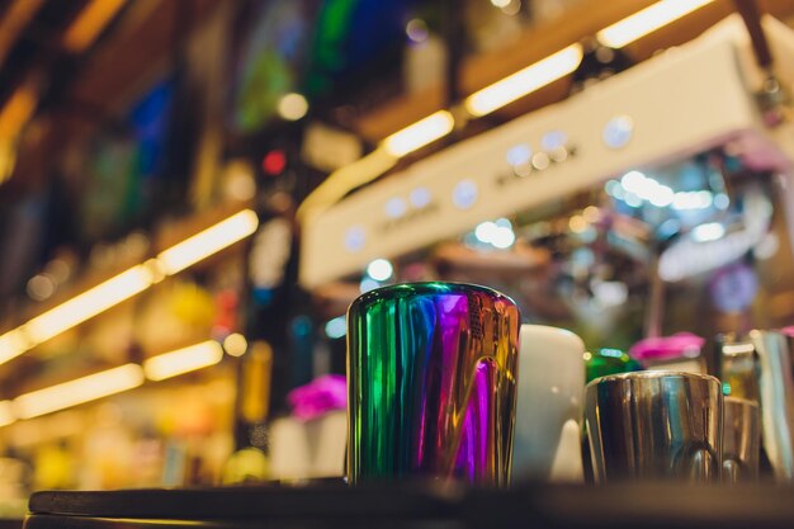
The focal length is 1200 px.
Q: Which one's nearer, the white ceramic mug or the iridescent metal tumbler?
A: The nearer to the camera, of the white ceramic mug and the iridescent metal tumbler, is the iridescent metal tumbler.
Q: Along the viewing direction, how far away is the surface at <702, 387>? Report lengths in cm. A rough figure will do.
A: Seen from the camera, the surface at <702, 387> lies at a depth of 65 cm.
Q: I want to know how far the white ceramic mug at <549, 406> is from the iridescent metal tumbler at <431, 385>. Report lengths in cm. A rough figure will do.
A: The segment joining the white ceramic mug at <549, 406> and the iridescent metal tumbler at <431, 385> has a length of 16 cm.
